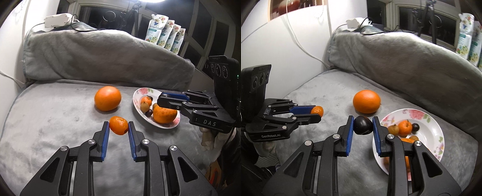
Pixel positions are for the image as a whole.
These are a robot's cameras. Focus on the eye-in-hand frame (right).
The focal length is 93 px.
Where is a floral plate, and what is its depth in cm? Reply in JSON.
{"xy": [435, 128], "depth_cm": 17.2}
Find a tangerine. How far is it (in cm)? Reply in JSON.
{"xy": [405, 127], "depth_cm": 18.4}
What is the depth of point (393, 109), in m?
0.266
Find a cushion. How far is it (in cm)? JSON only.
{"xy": [338, 87], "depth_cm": 36.5}
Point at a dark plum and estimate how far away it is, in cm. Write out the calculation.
Pixel: (363, 125)
Endpoints: (363, 115), (363, 135)
Apparent size = 135 - 115 = 20 px
True size: about 2.4 cm
Depth = focal length * true size / apparent size = 93 * 2.4 / 20 = 11.2 cm
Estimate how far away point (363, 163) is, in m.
0.160
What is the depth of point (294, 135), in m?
0.204
